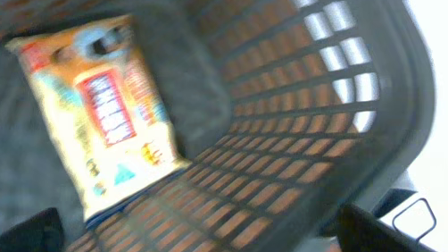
<question>The packet length?</question>
<answer>211mm.</answer>
<question>Can I get the width of the packet?</question>
<answer>138mm.</answer>
<question>Estimate how far the basket at column 277, row 37 lies from the packet at column 109, row 126 in the physical scene.</question>
<answer>220mm.</answer>
<question>From the camera, how far is the basket?</question>
<answer>323mm.</answer>
